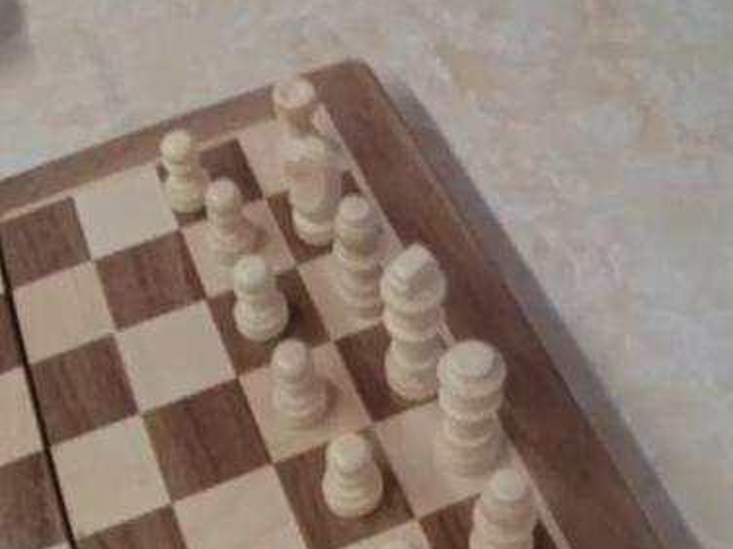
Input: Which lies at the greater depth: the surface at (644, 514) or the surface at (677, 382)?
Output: the surface at (677, 382)
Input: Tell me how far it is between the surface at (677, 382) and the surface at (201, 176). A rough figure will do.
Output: 16 centimeters
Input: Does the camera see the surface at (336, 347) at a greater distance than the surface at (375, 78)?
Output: no
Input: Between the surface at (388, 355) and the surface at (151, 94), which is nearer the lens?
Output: the surface at (388, 355)
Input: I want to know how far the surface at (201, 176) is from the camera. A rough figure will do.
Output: 32 centimeters
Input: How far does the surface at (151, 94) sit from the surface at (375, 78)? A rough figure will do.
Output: 10 centimeters
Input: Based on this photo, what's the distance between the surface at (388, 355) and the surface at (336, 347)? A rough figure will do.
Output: 2 centimeters
